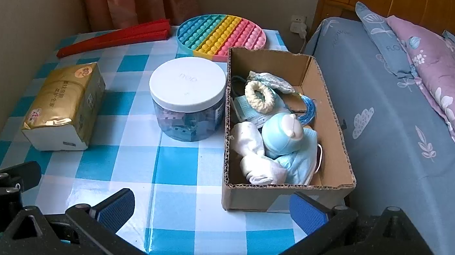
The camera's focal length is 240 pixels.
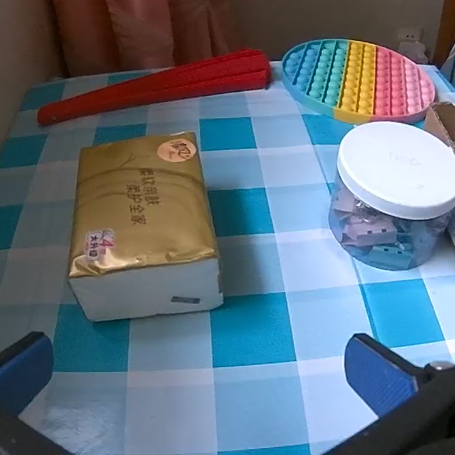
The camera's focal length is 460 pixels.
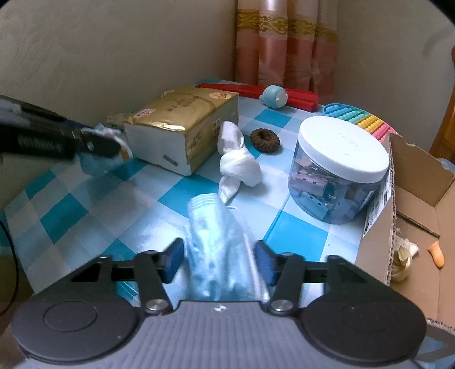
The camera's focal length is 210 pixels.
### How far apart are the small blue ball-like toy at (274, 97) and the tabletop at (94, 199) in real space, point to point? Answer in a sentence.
The actual distance between the small blue ball-like toy at (274, 97) and the tabletop at (94, 199) is close to 13.0 inches.

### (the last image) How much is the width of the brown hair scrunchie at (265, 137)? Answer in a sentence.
The physical width of the brown hair scrunchie at (265, 137) comes out to 1.6 inches.

